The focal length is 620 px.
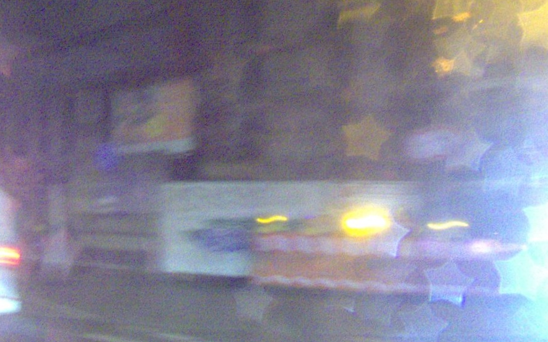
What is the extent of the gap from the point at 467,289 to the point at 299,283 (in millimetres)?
2742

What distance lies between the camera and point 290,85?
22.1 meters

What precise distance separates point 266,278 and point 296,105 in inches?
442

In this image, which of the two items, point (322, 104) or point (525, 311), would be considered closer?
point (525, 311)

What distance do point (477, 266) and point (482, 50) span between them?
40.9ft

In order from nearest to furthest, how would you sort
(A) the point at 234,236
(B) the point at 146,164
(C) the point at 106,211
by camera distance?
(A) the point at 234,236 < (C) the point at 106,211 < (B) the point at 146,164

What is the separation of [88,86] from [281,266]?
62.6 ft

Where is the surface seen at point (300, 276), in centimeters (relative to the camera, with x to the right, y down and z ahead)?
(43, 181, 1107)

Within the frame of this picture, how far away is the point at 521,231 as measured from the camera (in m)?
11.5

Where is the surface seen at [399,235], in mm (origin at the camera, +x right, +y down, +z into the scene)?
(2082, 1079, 10859)

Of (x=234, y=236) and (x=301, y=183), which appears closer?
(x=234, y=236)

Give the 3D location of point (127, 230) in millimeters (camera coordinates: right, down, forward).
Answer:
(-3809, 1494, 15685)

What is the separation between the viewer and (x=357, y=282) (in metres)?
10.8

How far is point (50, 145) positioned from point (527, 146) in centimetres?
2371

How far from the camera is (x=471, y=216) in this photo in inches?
436

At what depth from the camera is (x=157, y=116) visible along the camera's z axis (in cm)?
1743

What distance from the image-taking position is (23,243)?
6.34 m

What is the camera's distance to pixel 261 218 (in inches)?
453

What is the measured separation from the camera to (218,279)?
12.5 metres

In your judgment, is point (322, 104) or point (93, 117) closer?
point (322, 104)

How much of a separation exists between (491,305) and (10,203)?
7859 mm

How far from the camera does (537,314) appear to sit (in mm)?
10016

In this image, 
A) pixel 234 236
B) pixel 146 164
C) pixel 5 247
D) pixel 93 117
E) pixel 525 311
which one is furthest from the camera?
pixel 93 117
